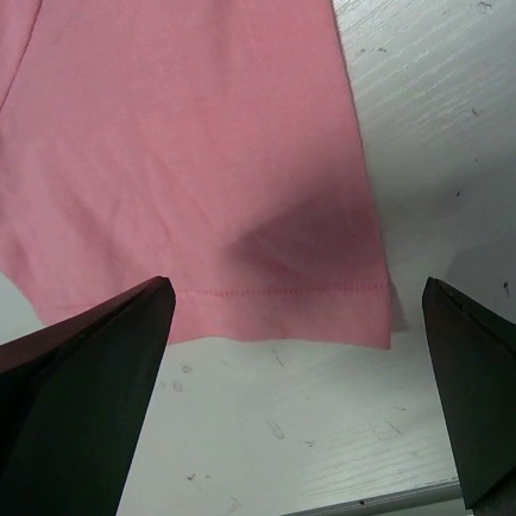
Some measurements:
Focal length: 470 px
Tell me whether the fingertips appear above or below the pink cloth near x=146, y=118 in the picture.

The fingertips appear below the pink cloth near x=146, y=118 in the picture.

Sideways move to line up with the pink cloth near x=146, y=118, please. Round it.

5 centimetres to the left, approximately.

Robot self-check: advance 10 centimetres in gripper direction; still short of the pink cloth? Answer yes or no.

No

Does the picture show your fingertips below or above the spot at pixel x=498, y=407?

In the picture, the fingertips are above the spot at pixel x=498, y=407.

